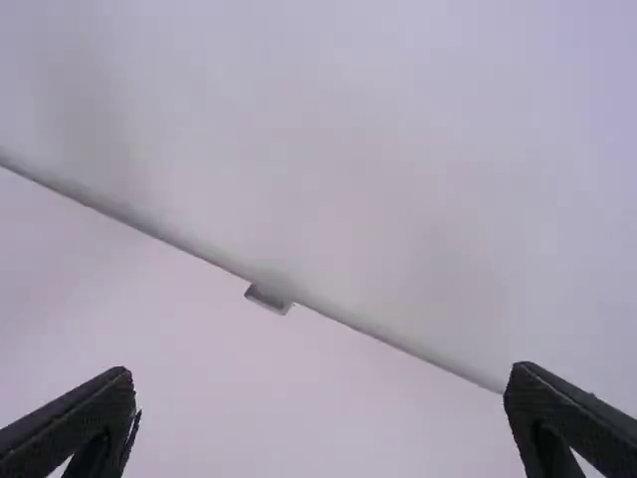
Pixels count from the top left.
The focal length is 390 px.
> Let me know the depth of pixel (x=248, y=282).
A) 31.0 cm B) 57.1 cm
B) 57.1 cm
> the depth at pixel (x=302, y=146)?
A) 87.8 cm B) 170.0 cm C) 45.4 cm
C) 45.4 cm
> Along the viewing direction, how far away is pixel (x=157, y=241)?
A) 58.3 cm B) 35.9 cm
A) 58.3 cm
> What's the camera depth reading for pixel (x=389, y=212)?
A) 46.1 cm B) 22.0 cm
A) 46.1 cm
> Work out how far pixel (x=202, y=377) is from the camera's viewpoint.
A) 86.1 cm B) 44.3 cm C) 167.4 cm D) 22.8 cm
B) 44.3 cm
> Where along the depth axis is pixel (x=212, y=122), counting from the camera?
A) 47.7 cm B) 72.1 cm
A) 47.7 cm
